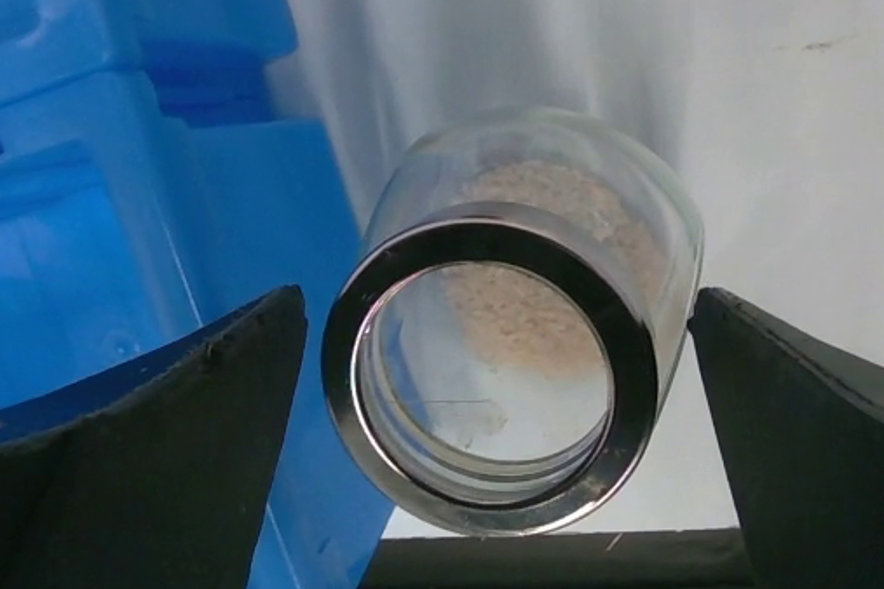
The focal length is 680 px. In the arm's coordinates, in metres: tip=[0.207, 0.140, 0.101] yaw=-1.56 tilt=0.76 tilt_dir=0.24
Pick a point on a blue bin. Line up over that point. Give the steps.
Blue bin: at (129, 192)
Where the gripper would land: (555, 238)
Error right in the picture ≈ -0.068 m
Error up in the picture ≈ 0.026 m
Picture right, in the arm's axes = (cos(yaw), sin(yaw)) = (cos(-1.56), sin(-1.56)) = (0.011, -1.000)
Picture up, in the arm's axes = (-sin(yaw), cos(yaw)) = (1.000, 0.011)
Move = error right × picture right + error up × picture up = -0.068 × (0.011, -1.000) + 0.026 × (1.000, 0.011) = (0.025, 0.068) m
Goal = tip + move = (0.207, 0.140) + (0.025, 0.068) = (0.232, 0.208) m
Distance to move = √(0.025² + 0.068²) = 0.072 m
Already lined up (within 0.02 m)? 0.072 ≥ 0.02, so no
